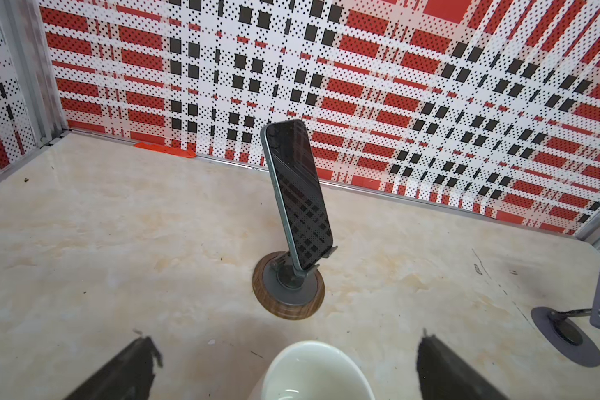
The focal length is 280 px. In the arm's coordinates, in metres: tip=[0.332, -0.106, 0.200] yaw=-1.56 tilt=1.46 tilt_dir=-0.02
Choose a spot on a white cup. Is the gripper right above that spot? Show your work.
White cup: at (312, 396)
Going straight down, the gripper lands: below the picture
Error right in the picture ≈ 0.063 m
Error up in the picture ≈ 0.055 m
Picture right, in the arm's axes = (cos(yaw), sin(yaw)) = (cos(-1.56), sin(-1.56)) = (0.011, -1.000)
Picture up, in the arm's axes = (-sin(yaw), cos(yaw)) = (1.000, 0.011)
Move = error right * picture right + error up * picture up = 0.063 * (0.011, -1.000) + 0.055 * (1.000, 0.011) = (0.056, -0.062) m
Goal = tip + move = (0.332, -0.106) + (0.056, -0.062) = (0.388, -0.168) m
Length of the move = sqrt(0.056^2 + (-0.062)^2) = 0.084 m
Lined up (within 0.02 m)? 0.084 >= 0.02, so no
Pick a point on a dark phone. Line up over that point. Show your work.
Dark phone: at (296, 191)
Going straight down, the gripper lands: below the picture
Error right in the picture ≈ 0.029 m
Error up in the picture ≈ 0.194 m
Picture right, in the arm's axes = (cos(yaw), sin(yaw)) = (cos(-1.56), sin(-1.56)) = (0.011, -1.000)
Picture up, in the arm's axes = (-sin(yaw), cos(yaw)) = (1.000, 0.011)
Move = error right * picture right + error up * picture up = 0.029 * (0.011, -1.000) + 0.194 * (1.000, 0.011) = (0.194, -0.027) m
Goal = tip + move = (0.332, -0.106) + (0.194, -0.027) = (0.526, -0.133) m
Length of the move = sqrt(0.194^2 + (-0.027)^2) = 0.196 m
Lined up already (within 0.02 m)? 0.196 >= 0.02, so no
